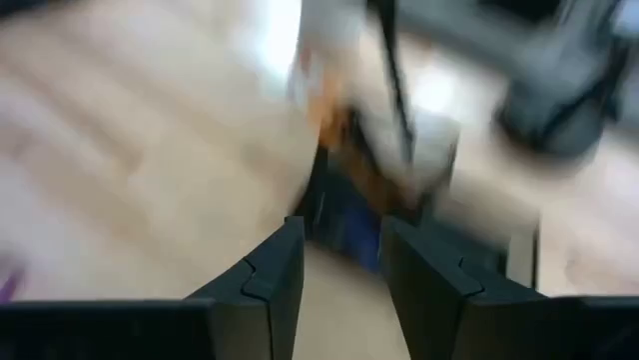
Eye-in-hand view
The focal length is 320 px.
<question>Is pixel (228, 157) nearer the camera than pixel (444, 322) is?</question>
<answer>no</answer>
<question>Depth reading at pixel (148, 186)? Roughly is fine.</question>
<answer>0.31 metres</answer>
<question>For this image, determine the depth of pixel (503, 271). Roughly is fine.</question>
<answer>0.32 metres</answer>
<question>From this vantage point, how far off is pixel (388, 101)? Roughly is fine.</question>
<answer>0.43 metres</answer>
<question>What is the depth value of pixel (61, 157)? Roughly is fine.</question>
<answer>0.31 metres</answer>
<question>What is the distance between the camera and pixel (417, 73)? Roughly is fine.</question>
<answer>0.47 metres</answer>
